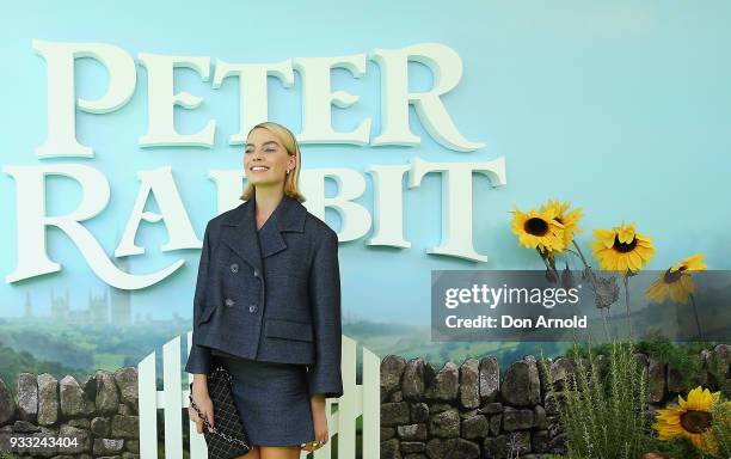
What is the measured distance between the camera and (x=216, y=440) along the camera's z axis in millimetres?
2064

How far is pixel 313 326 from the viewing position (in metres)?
2.12

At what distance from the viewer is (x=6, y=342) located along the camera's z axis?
3.00 meters

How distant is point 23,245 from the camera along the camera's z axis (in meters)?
2.93

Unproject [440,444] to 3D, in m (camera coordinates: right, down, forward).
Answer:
(0.36, 1.03, 3.11)

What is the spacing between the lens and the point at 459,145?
3.02 metres

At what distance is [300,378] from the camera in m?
2.12

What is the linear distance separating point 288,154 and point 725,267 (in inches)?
89.1

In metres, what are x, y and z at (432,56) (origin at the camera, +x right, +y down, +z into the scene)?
(0.31, -0.79, 2.99)

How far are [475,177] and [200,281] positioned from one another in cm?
146

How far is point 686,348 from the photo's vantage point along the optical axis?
3.14 meters

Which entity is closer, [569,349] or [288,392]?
[288,392]

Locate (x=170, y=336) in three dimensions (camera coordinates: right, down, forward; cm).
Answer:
(-91, 50, 302)

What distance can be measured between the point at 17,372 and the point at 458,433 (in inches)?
81.8

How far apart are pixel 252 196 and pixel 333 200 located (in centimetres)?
82

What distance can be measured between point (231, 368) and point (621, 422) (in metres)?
1.62

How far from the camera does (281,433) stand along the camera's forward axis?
206cm

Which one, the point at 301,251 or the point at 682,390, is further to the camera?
the point at 682,390

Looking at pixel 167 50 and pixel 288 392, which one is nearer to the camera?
pixel 288 392

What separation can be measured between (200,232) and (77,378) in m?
0.88

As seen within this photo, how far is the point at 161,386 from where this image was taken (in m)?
3.05
